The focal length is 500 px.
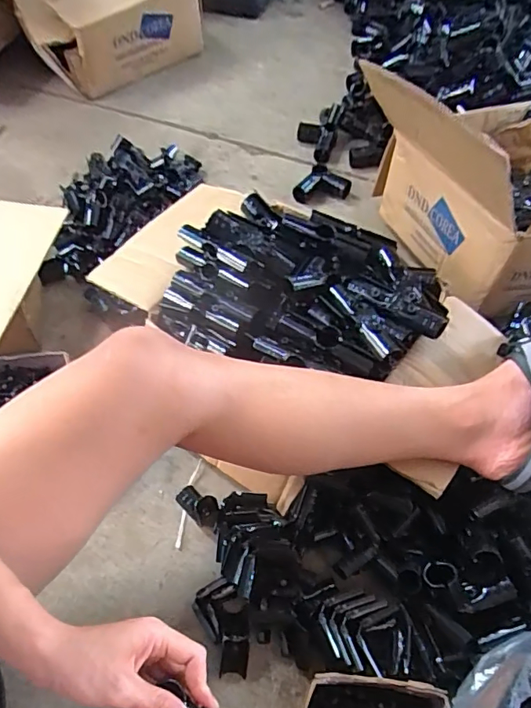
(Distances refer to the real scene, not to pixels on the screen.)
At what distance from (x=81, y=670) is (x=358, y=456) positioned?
34.7 centimetres

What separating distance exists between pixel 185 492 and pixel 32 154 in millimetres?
893

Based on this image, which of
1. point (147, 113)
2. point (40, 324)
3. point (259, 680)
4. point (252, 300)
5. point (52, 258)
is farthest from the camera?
point (147, 113)

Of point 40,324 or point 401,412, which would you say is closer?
point 401,412

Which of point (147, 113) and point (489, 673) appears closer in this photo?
point (489, 673)

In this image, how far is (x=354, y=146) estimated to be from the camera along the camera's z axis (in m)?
1.146

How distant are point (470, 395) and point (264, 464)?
23.5 centimetres

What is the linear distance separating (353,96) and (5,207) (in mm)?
726

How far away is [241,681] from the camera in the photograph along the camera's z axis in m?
0.519

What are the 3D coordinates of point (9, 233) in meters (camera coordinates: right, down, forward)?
(-0.448, -0.190, 0.937)

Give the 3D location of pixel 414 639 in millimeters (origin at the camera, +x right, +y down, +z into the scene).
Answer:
(173, 329, 514)

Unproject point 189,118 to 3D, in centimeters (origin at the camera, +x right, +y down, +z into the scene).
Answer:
(-17.0, -47.5, 124.7)

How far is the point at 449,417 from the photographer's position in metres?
0.546

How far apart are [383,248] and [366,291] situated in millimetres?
85

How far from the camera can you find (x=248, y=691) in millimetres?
514

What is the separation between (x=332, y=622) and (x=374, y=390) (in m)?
0.264

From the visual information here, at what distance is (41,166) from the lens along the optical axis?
1161 mm

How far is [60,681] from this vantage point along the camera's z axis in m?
0.305

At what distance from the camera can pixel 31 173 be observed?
115.1 cm

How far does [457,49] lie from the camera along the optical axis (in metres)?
1.092

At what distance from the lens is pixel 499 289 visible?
779 mm

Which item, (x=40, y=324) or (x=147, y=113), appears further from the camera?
(x=147, y=113)

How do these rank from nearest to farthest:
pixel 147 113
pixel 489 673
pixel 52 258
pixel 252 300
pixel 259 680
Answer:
1. pixel 489 673
2. pixel 259 680
3. pixel 252 300
4. pixel 52 258
5. pixel 147 113
